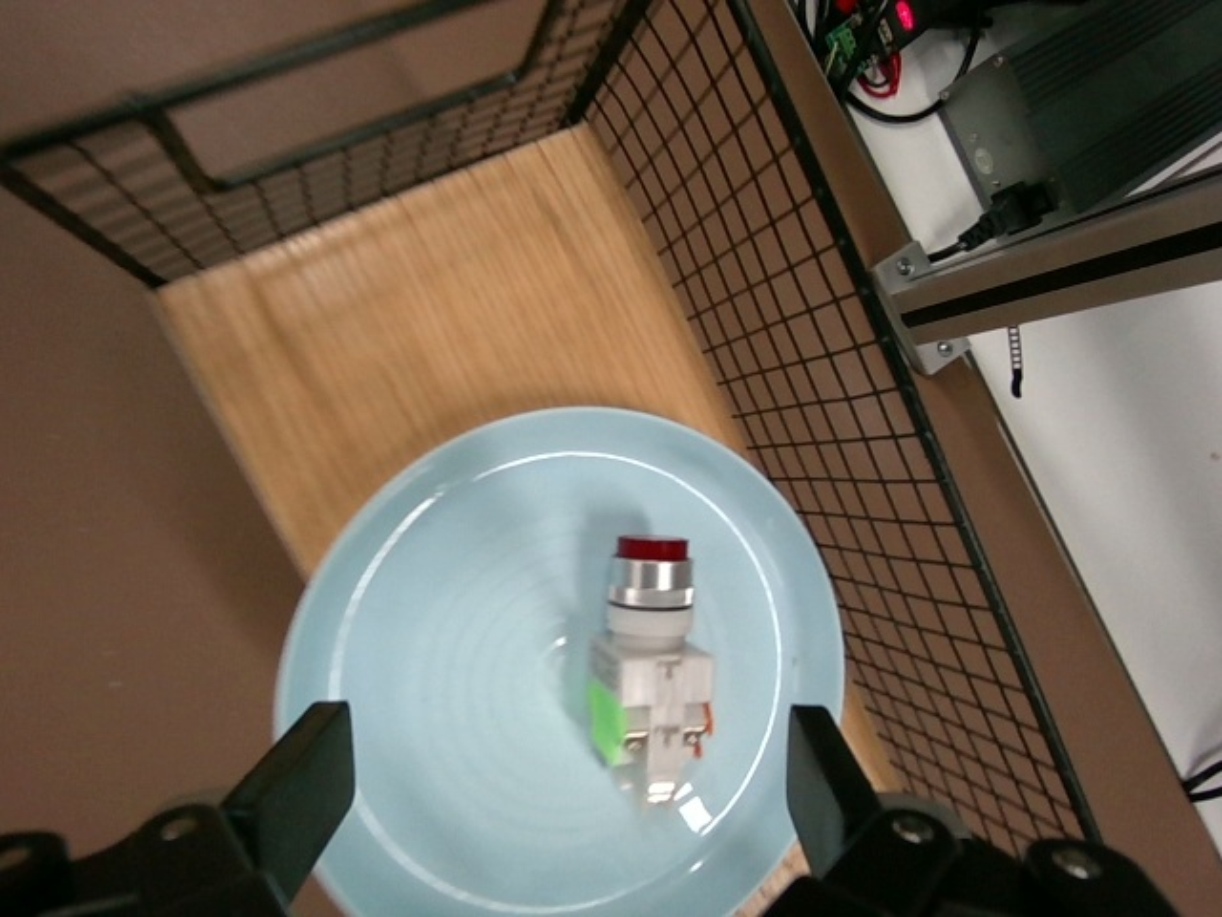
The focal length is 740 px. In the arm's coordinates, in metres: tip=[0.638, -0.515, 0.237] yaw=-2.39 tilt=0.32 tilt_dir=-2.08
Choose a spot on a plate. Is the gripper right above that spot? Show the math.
Plate: pixel (451, 612)
Where the gripper would land: (508, 657)
Offset right in the picture ≈ -0.018 m
Offset up in the picture ≈ 0.017 m
Picture right, in the arm's axes = (cos(yaw), sin(yaw)) = (cos(-2.39), sin(-2.39)) = (-0.731, -0.683)
Picture up, in the arm's axes = (-sin(yaw), cos(yaw)) = (0.683, -0.731)
Move = offset right × picture right + offset up × picture up = -0.018 × (-0.731, -0.683) + 0.017 × (0.683, -0.731) = (0.025, 0.000) m
New position = tip + move = (0.638, -0.515) + (0.025, 0.000) = (0.663, -0.515) m
Length of the move = √(0.025² + 0.000²) = 0.025 m
Lined up (within 0.02 m)? 0.025 ≥ 0.02, so no
